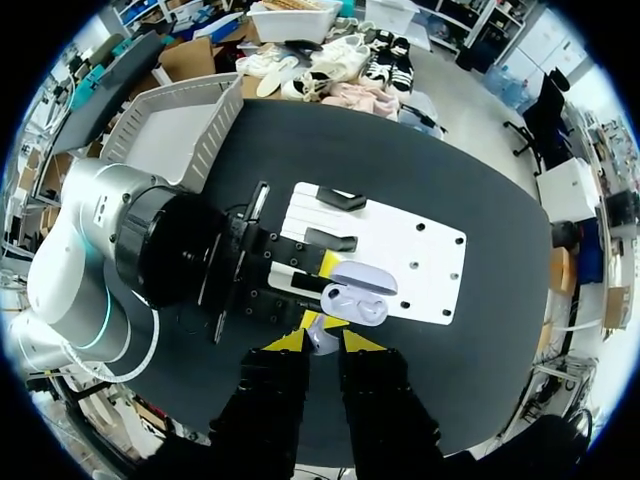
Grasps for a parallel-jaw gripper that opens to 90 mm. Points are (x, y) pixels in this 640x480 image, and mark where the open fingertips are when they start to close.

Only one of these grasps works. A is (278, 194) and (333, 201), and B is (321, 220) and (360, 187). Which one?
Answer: B

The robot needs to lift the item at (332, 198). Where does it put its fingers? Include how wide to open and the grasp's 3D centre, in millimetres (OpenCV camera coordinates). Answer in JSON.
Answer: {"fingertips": [[335, 216], [342, 190]], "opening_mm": 41, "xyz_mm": [21, -69, 297]}

